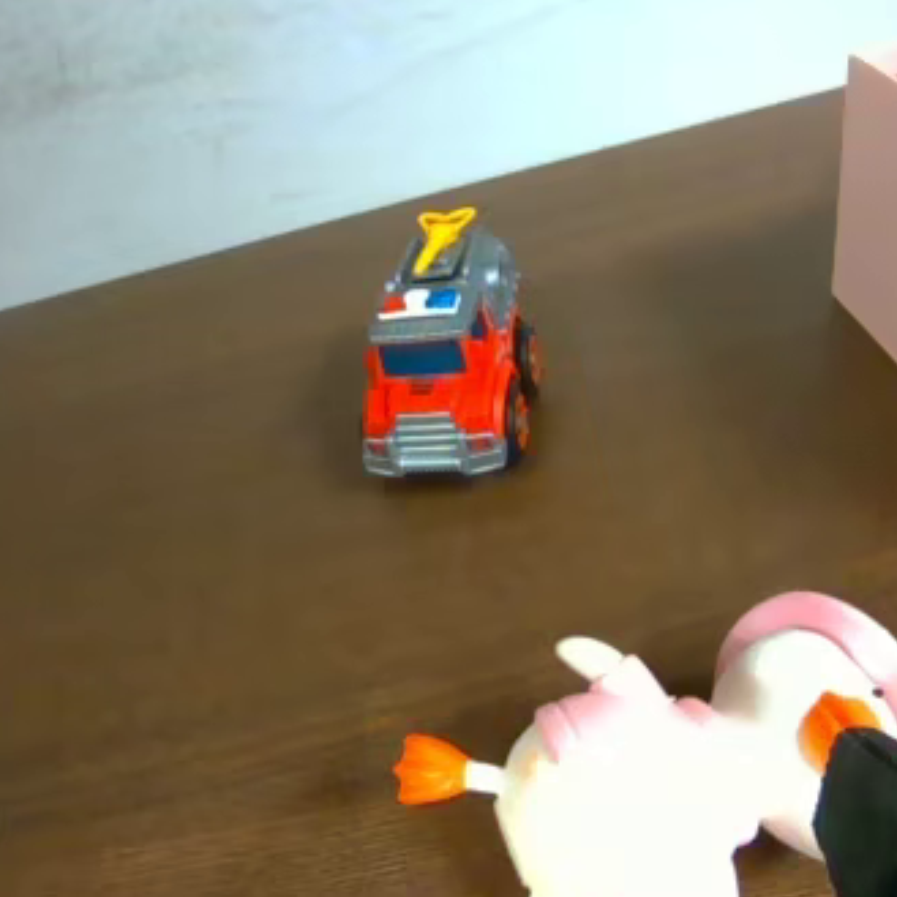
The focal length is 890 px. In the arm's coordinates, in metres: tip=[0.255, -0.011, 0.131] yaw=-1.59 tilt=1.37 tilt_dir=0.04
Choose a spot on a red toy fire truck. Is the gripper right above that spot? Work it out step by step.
Red toy fire truck: pixel (448, 385)
Spot straight below the gripper: below the picture
Gap right in the picture: about -0.008 m
Gap up in the picture: about 0.221 m
Picture right, in the arm's axes = (cos(yaw), sin(yaw)) = (cos(-1.59), sin(-1.59)) = (-0.019, -1.000)
Picture up, in the arm's axes = (-sin(yaw), cos(yaw)) = (1.000, -0.019)
Move = gap right * picture right + gap up * picture up = -0.008 * (-0.019, -1.000) + 0.221 * (1.000, -0.019) = (0.221, 0.004) m
New position = tip + move = (0.255, -0.011) + (0.221, 0.004) = (0.476, -0.007) m
Length of the move = sqrt(0.221^2 + 0.004^2) = 0.221 m
Lined up (within 0.02 m)? 0.221 >= 0.02, so no
